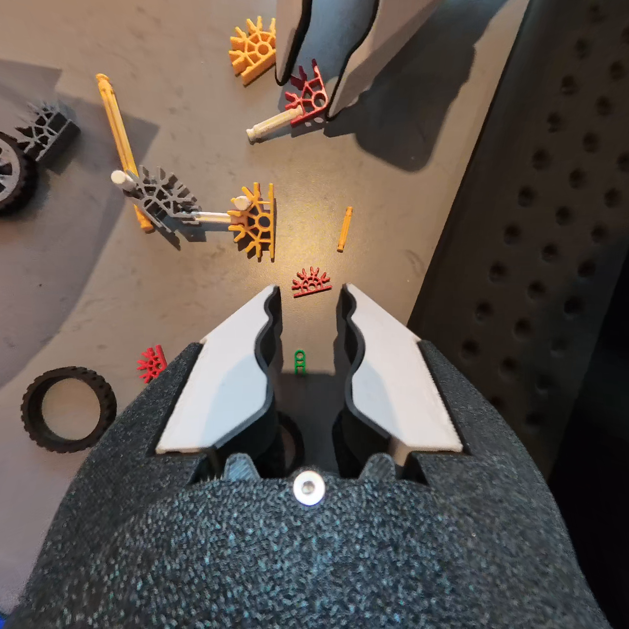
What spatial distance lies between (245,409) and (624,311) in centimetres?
20.6

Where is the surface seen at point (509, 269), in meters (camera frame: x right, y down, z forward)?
(0.102, -0.024, 0.140)

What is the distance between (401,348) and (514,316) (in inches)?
3.55

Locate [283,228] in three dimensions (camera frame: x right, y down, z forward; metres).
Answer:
(-0.018, -0.050, 0.157)

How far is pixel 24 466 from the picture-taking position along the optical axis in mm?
146

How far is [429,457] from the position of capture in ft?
0.197

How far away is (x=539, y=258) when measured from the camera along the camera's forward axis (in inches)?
5.57

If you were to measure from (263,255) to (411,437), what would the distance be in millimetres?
124

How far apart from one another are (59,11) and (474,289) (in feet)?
0.900

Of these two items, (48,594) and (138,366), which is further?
(138,366)

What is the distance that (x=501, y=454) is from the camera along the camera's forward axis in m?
0.060

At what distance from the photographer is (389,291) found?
159mm

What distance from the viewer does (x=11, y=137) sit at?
145 millimetres

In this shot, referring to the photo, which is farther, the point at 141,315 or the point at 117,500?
the point at 141,315

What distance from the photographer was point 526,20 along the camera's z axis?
0.519ft

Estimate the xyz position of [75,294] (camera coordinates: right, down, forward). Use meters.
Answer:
(-0.132, -0.011, 0.149)

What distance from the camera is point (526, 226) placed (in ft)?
0.463

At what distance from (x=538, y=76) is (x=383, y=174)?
0.091m

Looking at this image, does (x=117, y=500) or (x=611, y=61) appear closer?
(x=117, y=500)

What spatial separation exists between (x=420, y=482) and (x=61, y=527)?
0.071m

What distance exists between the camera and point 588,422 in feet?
0.466
